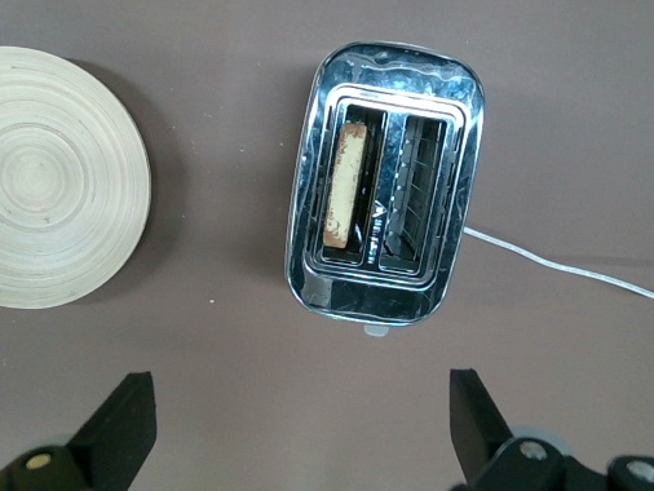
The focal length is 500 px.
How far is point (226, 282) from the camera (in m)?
0.63
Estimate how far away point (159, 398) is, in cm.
65.6
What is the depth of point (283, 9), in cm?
58.2
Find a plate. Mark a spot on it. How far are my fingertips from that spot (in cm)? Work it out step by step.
Where the fingertips would meet: pixel (302, 379), depth ≈ 16.4 cm
Plate: pixel (35, 175), depth ≈ 59.7 cm
Forward = object depth - fingertip depth = 59.7 - 16.4 = 43.3 cm
Right of the fingertips ≈ -35.0 cm
Down from the fingertips ≈ -8.6 cm
Total distance = sqrt(forward^2 + right^2 + down^2) = sqrt(43.3^2 + (-35.0)^2 + (-8.6)^2) = 56.3 cm
